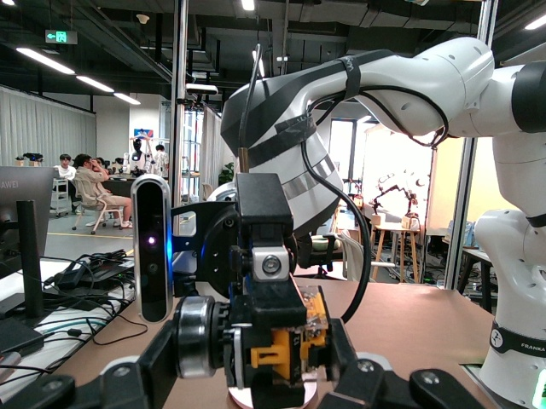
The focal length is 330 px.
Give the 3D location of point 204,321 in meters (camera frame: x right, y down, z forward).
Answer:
(-0.030, 0.048, 0.140)

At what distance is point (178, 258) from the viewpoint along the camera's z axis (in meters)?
0.256

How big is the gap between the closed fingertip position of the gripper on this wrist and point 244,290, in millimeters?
21

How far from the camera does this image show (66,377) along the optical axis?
0.106 m

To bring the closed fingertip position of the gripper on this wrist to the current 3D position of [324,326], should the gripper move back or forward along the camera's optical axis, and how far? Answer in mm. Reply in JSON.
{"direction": "back", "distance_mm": 26}

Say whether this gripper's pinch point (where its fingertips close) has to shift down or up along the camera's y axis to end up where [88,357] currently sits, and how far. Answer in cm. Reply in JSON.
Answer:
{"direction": "down", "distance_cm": 28.8}

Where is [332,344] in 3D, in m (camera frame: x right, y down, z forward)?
(0.023, 0.055, 0.133)

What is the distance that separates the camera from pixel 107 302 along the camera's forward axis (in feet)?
3.552

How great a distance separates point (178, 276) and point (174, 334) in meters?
0.118

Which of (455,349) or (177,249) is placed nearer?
(177,249)

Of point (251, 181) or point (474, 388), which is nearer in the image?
point (251, 181)

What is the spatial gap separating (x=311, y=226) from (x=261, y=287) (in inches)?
10.06

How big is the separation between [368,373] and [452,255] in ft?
5.238

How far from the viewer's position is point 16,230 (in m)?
0.986

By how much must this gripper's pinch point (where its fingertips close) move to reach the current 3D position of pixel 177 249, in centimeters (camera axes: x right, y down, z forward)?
(-6.6, -3.1, 9.1)

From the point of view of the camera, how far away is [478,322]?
3.593 ft

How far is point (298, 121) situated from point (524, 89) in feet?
1.038

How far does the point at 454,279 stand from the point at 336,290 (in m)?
0.589

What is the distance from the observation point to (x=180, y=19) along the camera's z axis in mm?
1329

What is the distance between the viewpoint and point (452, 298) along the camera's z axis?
130.3cm

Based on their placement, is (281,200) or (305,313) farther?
(281,200)

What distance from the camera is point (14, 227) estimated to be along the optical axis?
0.975 m

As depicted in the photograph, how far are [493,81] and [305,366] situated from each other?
0.504m

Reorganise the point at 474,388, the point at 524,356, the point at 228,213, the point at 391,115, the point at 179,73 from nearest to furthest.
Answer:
the point at 228,213 → the point at 391,115 → the point at 524,356 → the point at 474,388 → the point at 179,73

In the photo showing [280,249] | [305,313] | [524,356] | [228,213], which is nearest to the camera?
[305,313]

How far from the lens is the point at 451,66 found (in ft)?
1.460

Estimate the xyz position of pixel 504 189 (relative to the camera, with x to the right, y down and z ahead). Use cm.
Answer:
(40.7, -3.3, 58.3)
